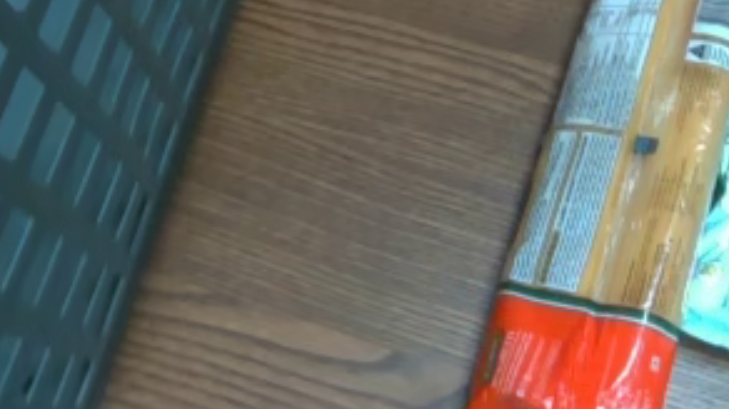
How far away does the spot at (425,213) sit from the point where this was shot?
38.7 centimeters.
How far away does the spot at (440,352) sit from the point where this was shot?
36.5 centimeters.
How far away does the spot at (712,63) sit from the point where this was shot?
34.5 centimeters.
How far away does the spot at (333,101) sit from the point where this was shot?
41.3 centimeters.
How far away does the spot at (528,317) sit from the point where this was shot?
33.5 centimeters.
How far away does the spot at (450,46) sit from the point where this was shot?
41.4 centimeters.
